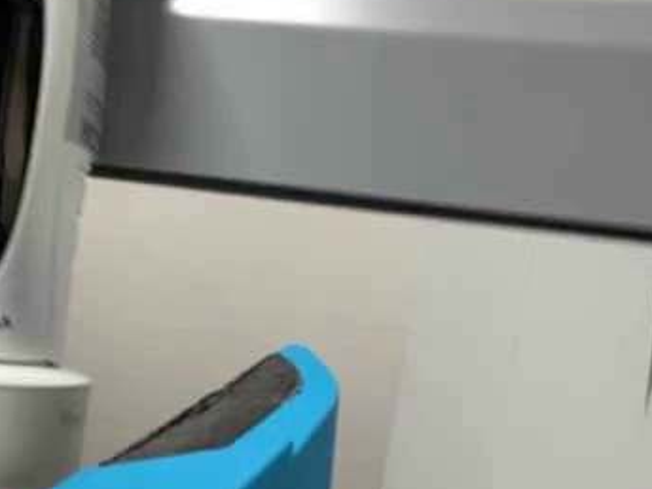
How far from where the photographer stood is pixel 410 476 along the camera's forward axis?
45.9cm

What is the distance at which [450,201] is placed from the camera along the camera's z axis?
184 mm

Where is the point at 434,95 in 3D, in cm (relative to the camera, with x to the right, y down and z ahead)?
(2.4, -3.3, 18.8)

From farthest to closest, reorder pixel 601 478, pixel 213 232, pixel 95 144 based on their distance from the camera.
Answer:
1. pixel 213 232
2. pixel 601 478
3. pixel 95 144

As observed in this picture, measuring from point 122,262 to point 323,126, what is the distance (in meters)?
0.74

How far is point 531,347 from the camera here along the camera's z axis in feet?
1.10

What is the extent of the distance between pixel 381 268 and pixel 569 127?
0.68m

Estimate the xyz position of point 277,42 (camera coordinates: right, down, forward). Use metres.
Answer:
(-0.011, -0.046, 0.192)

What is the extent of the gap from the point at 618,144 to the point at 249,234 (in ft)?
2.30

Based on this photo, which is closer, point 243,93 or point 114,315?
point 243,93

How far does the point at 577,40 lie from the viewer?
188 millimetres

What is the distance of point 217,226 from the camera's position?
34.36 inches

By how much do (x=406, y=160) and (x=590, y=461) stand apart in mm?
148

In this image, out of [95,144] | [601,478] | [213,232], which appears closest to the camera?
[95,144]

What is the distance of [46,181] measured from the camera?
16.4 centimetres

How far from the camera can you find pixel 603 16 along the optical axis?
19.0 centimetres

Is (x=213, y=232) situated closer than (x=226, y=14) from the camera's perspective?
No

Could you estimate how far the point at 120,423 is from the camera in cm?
90.6

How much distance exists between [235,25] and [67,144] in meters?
0.05

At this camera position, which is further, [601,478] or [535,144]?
[601,478]

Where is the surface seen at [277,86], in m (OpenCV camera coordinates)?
(-0.011, -0.036, 0.190)

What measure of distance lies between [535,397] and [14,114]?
9.12 inches

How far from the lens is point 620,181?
0.18 metres
